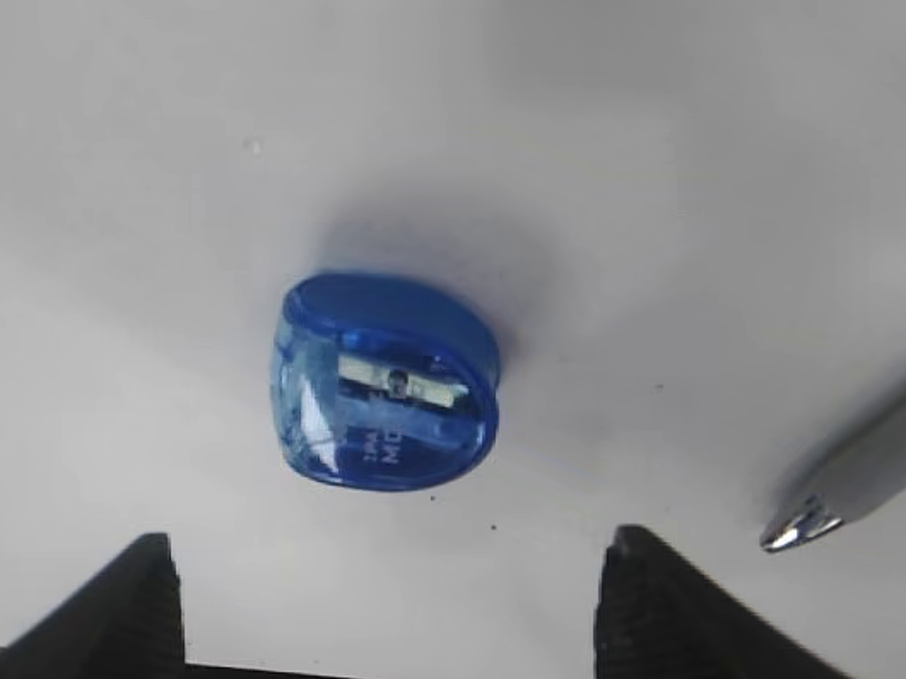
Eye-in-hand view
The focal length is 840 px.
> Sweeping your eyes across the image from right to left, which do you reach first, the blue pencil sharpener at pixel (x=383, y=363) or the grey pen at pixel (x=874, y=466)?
The grey pen.
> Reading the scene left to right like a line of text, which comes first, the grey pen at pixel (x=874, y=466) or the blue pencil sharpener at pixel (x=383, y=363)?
The blue pencil sharpener.
